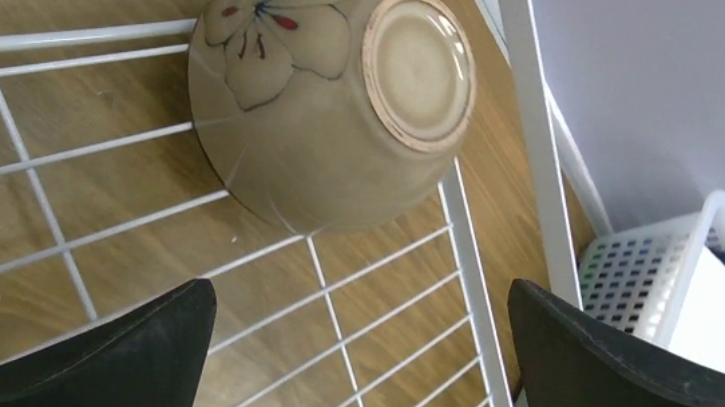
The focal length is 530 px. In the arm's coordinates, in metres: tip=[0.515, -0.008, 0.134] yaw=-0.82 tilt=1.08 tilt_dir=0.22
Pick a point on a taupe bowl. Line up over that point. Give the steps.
Taupe bowl: pixel (332, 82)
Going straight down, the gripper lands at: (195, 270)
Gap right in the picture ~ 0.001 m
Gap up in the picture ~ 0.062 m
Picture right, in the arm's axes = (cos(yaw), sin(yaw)) = (cos(-0.82), sin(-0.82)) = (0.682, -0.731)
Picture up, in the arm's axes = (-sin(yaw), cos(yaw)) = (0.731, 0.682)
Move = gap right * picture right + gap up * picture up = 0.001 * (0.682, -0.731) + 0.062 * (0.731, 0.682) = (0.046, 0.042) m
Goal = tip + move = (0.515, -0.008) + (0.046, 0.042) = (0.561, 0.034) m
Distance to move = sqrt(0.046**2 + 0.042**2) = 0.062 m
Already lined up (within 0.02 m)? 0.062 >= 0.02, so no
